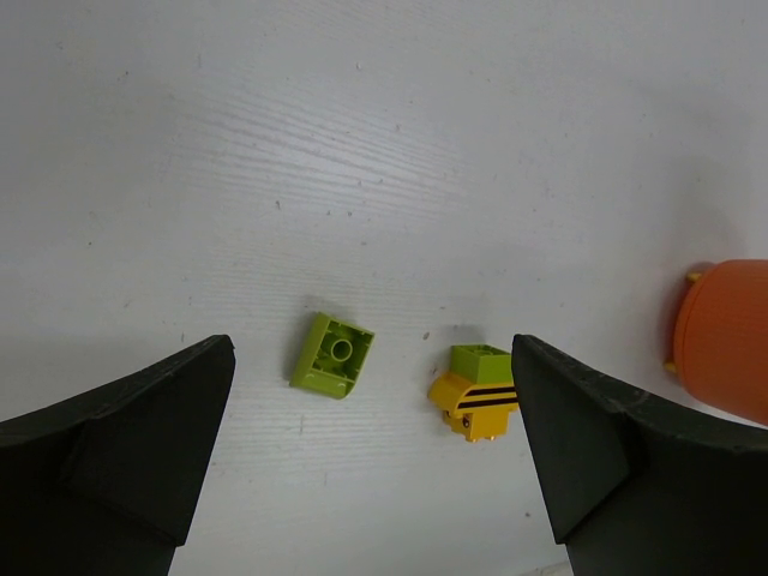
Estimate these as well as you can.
Question: Is the bowl at [727, 336] sitting left or right of the fingertips?
a: right
b: left
Answer: a

Question: Would you say the lime brick at [333, 355] is left or right of the gripper?
a: left
b: right
Answer: a

Question: how far do the fingers have to go forward to get to the bowl at [727, 336]
a: 8 cm
b: 13 cm
Answer: b

